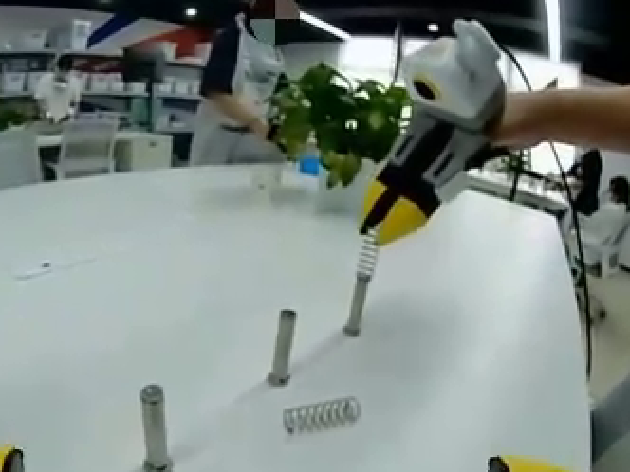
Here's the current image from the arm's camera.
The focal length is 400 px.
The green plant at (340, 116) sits 32.3 in from the camera.
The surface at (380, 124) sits 32.1 in from the camera.
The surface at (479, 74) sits 10.8 in from the camera.
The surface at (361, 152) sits 33.1 in from the camera.
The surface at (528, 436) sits 9.7 in from the camera.
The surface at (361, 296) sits 14.3 in from the camera.
